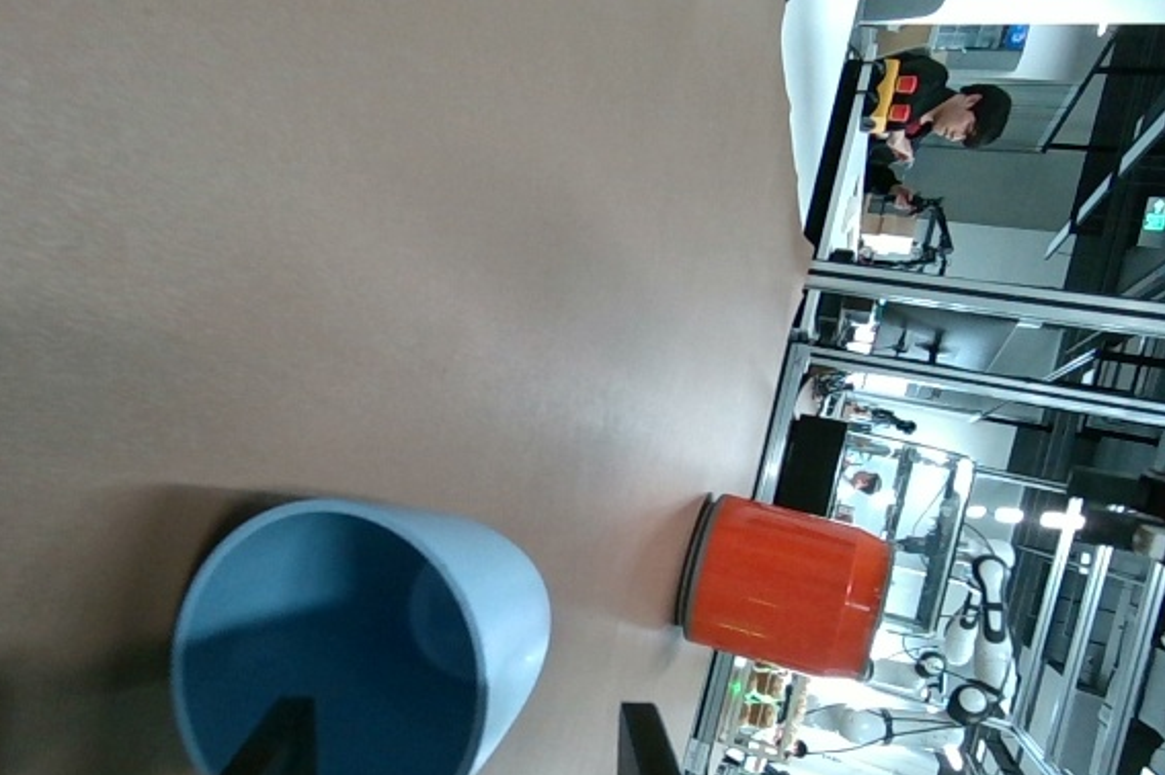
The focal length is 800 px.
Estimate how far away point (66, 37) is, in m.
0.132
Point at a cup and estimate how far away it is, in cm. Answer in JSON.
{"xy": [355, 671], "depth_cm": 24.1}
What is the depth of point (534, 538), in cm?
40.4
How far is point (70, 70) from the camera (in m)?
0.133
